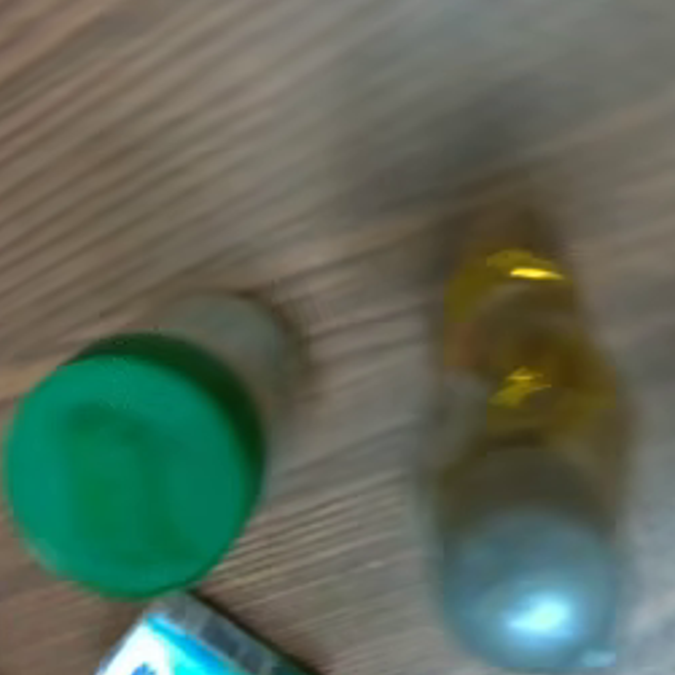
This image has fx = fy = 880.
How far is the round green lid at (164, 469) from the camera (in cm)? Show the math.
True size ≈ 6.5 cm
Opposite edges: (6, 484), (261, 461)
Size in the image = √((261 − 6)² + (484 − 461)²) = 256 px
Depth = focal length × true size ÷ size in the image = 880 × 6.5 ÷ 256 = 22.3 cm
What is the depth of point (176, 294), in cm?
29.8
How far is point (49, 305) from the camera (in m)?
0.301
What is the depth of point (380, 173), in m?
0.286
